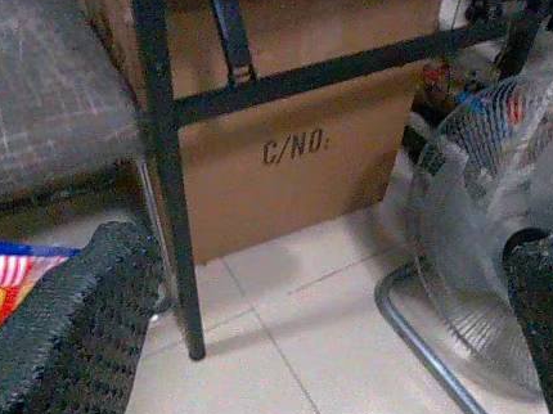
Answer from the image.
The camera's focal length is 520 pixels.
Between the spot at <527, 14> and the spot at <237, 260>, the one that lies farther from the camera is the spot at <237, 260>.
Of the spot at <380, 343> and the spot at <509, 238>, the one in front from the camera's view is the spot at <509, 238>.
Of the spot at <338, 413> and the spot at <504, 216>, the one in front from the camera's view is the spot at <504, 216>.
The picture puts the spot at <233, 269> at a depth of one hundred five centimetres.
